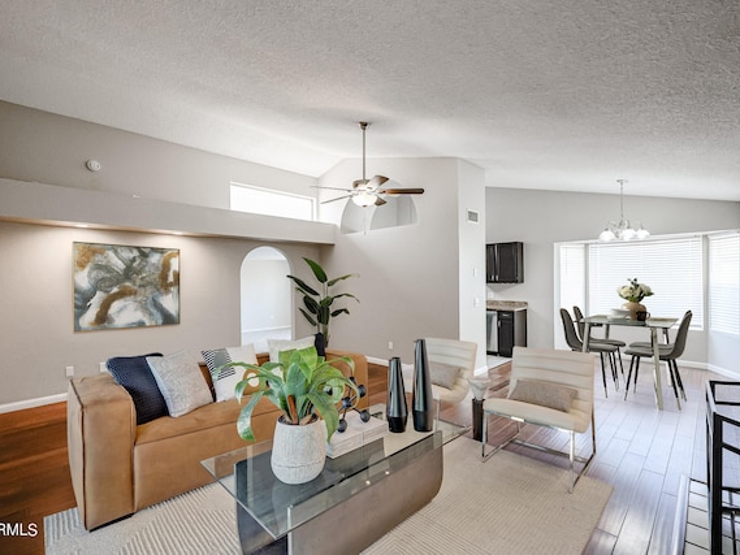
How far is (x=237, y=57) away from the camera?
2.97 m

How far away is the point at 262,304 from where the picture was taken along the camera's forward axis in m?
10.7

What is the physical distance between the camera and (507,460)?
9.97ft

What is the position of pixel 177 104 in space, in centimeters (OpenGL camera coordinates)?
(-218, 195, -432)

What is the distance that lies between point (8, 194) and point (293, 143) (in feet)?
11.1

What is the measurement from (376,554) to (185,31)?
11.4 feet

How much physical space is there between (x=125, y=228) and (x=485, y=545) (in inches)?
188

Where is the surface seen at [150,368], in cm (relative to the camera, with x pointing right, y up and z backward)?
(-158, -65, -274)

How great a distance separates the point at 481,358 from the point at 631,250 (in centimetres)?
325

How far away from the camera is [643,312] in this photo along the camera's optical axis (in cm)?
469

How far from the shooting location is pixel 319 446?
1.86 m

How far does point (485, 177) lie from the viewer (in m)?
6.16

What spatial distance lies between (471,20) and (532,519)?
2807 mm

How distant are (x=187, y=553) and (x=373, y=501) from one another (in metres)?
1.02

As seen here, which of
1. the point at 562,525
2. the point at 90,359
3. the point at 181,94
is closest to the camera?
the point at 562,525

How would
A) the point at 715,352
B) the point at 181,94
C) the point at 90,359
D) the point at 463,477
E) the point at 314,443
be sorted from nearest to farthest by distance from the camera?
the point at 314,443 → the point at 463,477 → the point at 181,94 → the point at 90,359 → the point at 715,352

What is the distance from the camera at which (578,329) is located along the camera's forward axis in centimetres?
607

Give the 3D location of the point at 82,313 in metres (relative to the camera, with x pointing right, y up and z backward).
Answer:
(-3.49, -0.44, -4.61)

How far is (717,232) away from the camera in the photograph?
560 centimetres

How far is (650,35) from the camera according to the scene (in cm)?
188

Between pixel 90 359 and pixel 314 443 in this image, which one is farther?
pixel 90 359

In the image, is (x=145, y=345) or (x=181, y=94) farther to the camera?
(x=145, y=345)

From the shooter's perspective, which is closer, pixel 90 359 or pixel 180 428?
pixel 180 428
